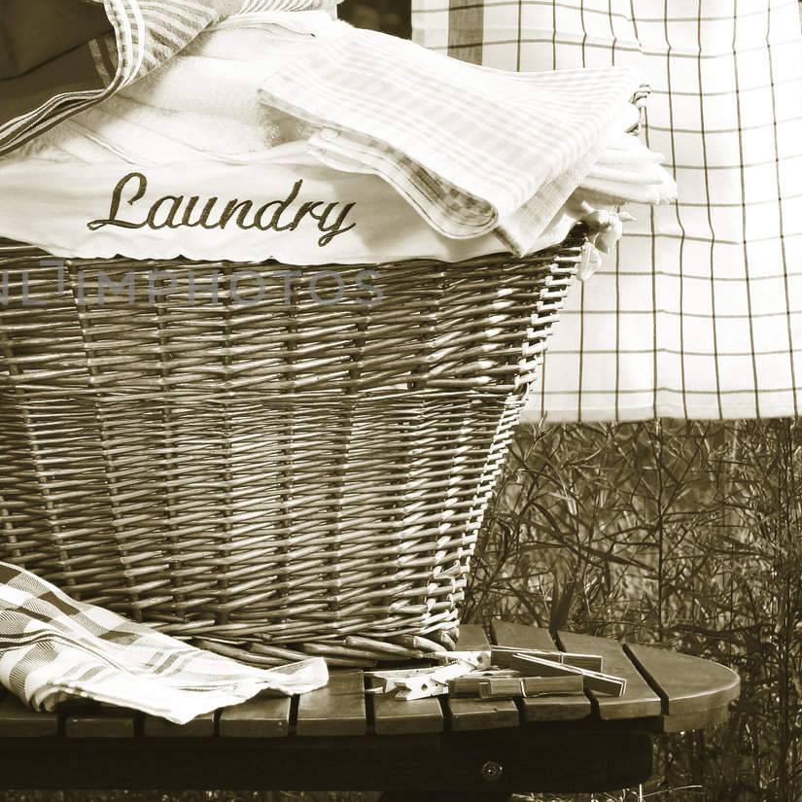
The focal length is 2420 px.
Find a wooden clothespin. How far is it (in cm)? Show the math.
Pixel: (515, 685)
Edge pixels: (448, 687), (582, 684)
Size in pixels = sqrt((582 - 448)**2 + (687 - 684)**2) = 134 px
Real size ~ 7.1 cm
Distance = focal length * real size / size in pixels = 2420 * 7.1 / 134 = 128.2 cm
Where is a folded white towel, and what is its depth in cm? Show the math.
Pixel: (456, 129)
Edge pixels: (263, 86), (596, 160)
Size in pixels = sqrt((596 - 263)**2 + (160 - 86)**2) = 341 px
Real size ~ 18.2 cm
Distance = focal length * real size / size in pixels = 2420 * 18.2 / 341 = 129.2 cm
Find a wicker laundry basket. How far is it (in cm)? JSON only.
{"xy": [206, 428], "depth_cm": 132.7}
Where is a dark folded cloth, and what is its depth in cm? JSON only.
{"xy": [80, 28], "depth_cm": 131.3}
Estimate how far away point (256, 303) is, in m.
1.307
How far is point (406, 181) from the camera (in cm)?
126.7
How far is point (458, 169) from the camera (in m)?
1.259
